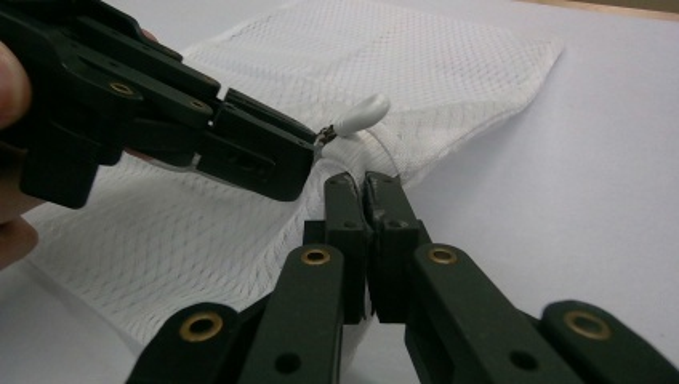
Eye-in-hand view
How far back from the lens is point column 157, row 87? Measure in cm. 12.0
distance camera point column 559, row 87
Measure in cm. 25.2
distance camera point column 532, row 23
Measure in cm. 32.7
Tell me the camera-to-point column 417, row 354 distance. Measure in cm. 7.3
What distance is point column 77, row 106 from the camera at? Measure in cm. 10.3
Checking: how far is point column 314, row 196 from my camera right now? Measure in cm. 11.4
